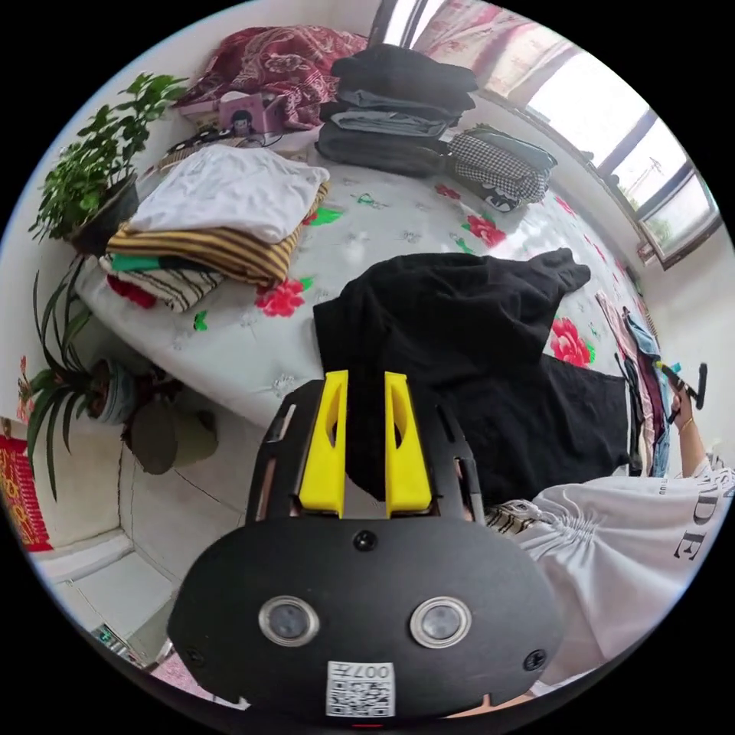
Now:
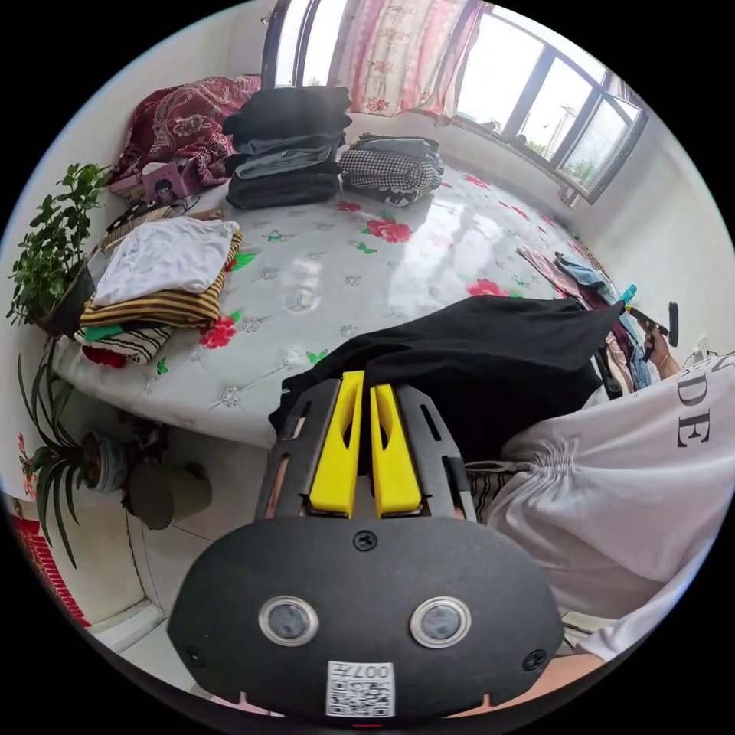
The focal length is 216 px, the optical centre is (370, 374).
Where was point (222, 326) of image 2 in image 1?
[287, 290]
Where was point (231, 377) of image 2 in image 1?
[289, 359]
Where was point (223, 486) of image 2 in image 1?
[229, 441]
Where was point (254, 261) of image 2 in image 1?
[338, 222]
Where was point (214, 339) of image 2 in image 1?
[274, 305]
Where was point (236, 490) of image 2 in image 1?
[242, 448]
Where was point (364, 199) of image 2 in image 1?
[464, 190]
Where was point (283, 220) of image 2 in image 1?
[376, 185]
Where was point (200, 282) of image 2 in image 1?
[275, 229]
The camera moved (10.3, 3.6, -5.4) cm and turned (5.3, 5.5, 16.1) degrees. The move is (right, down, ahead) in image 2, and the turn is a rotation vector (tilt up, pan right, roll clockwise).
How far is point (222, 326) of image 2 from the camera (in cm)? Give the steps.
Match in image 1: (287, 290)
Lens distortion: too large to triangulate
Depth by eye: about 36.1 cm
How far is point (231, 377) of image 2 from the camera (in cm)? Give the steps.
Match in image 1: (289, 359)
Lens distortion: too large to triangulate
Depth by eye: about 32.5 cm
